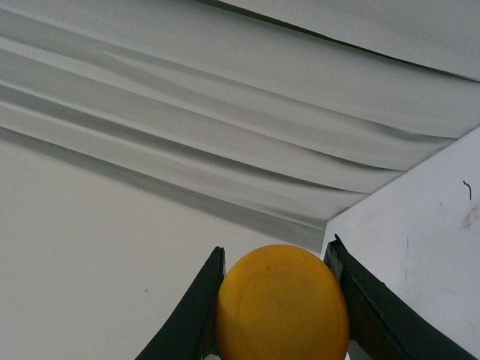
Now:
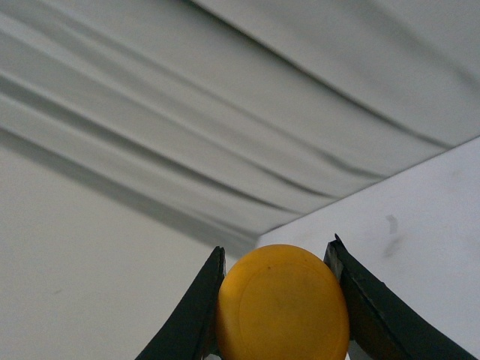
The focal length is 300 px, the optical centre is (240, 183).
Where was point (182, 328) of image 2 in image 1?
on the gripper
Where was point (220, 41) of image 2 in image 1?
[246, 33]
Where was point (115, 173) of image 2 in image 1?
[179, 179]
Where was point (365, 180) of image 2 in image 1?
[432, 146]
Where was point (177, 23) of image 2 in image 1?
[203, 26]
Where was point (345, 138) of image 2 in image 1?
[397, 104]
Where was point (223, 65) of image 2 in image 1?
[254, 56]
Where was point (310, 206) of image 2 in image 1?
[375, 184]
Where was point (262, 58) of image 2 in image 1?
[290, 40]
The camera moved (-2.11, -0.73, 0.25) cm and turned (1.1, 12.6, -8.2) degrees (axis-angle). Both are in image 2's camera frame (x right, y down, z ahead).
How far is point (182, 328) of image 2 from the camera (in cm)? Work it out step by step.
In image 1: it moves with the camera, so can't triangulate
Depth ≈ 6.4 cm
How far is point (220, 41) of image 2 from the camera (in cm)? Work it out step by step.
In image 1: (246, 33)
Lens distortion: small
With the camera's turn undone = (246, 33) rotated by (-1.1, -12.6, 8.2) degrees = (201, 36)
Disparity in x = 201 - 220 = -19 px
Pixels from centre = 201 - 240 = -39 px
Depth = (focal length · move right - pixels from centre · move ahead) / disparity = (300 · (-2.11) - (-39) · 0.25) / (-19) = (-633 - (-9.75)) / (-19) = -623.25 / (-19) = 32.8 cm
